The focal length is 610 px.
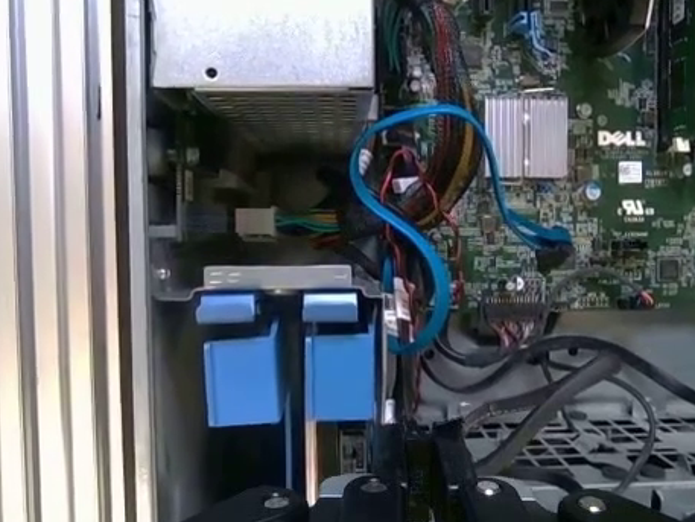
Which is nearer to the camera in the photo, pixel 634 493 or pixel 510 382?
pixel 634 493

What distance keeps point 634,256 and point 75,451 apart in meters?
0.325

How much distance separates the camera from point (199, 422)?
238mm

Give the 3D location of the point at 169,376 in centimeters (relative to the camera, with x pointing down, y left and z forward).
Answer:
(3.6, 5.6, 19.1)

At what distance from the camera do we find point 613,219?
0.320m

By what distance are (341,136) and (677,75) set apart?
0.185m

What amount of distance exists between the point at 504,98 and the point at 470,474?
23.7cm

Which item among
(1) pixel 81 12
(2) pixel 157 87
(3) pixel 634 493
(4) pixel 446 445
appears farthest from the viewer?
(1) pixel 81 12

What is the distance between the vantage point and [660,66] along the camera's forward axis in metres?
0.313

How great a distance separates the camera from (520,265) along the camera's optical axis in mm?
319

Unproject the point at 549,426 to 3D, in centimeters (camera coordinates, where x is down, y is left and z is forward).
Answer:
(8.9, -10.9, 31.8)

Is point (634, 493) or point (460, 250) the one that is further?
point (460, 250)

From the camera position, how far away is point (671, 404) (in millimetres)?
328

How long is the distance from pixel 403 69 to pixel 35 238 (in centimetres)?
21.6

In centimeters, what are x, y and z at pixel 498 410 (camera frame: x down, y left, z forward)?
(8.2, -8.3, 32.7)

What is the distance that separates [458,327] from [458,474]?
21.1 cm

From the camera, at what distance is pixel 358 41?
0.171 meters

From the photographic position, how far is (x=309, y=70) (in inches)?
6.70

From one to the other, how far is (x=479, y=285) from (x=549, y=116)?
95mm

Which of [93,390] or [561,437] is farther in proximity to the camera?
[93,390]

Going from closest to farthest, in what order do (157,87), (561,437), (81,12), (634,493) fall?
1. (157,87)
2. (634,493)
3. (561,437)
4. (81,12)

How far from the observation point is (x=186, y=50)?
0.554 ft

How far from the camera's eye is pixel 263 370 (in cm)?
18.3
